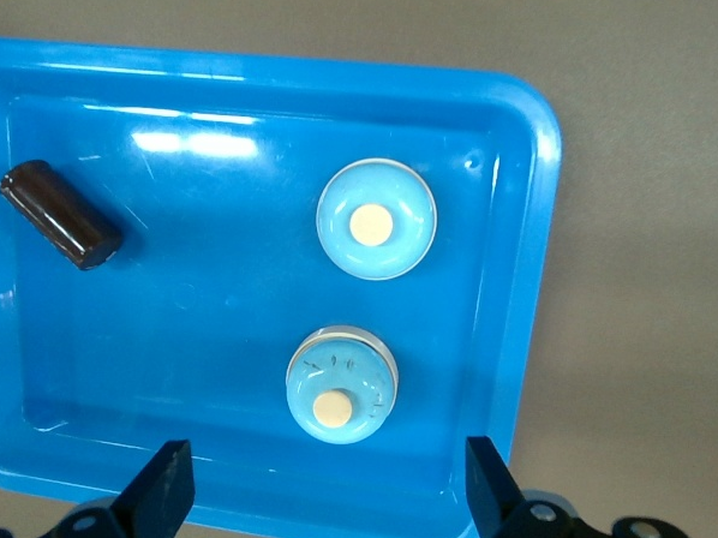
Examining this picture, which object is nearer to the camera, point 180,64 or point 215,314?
point 180,64

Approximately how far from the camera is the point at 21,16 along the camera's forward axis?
0.876ft

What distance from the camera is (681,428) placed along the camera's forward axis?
0.259 m

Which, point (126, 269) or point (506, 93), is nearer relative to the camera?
point (506, 93)

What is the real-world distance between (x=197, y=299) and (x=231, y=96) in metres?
0.119

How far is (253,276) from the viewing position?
0.273 metres

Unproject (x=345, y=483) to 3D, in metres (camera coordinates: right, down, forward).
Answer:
(-0.009, 0.133, 0.285)

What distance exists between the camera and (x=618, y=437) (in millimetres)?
265

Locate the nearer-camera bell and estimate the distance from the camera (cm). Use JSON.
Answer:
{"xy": [377, 219], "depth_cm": 21.5}

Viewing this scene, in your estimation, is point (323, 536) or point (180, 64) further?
point (323, 536)

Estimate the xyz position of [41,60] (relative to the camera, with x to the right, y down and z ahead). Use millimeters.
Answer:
(-160, -105, 234)

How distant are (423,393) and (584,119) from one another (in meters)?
0.173

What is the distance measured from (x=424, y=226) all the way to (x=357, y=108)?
70 mm

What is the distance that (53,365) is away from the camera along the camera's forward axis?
300 millimetres

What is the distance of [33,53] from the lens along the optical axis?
0.234m

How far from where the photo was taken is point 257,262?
271mm

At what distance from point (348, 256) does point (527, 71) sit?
0.434 ft

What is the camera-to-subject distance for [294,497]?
27.9 centimetres
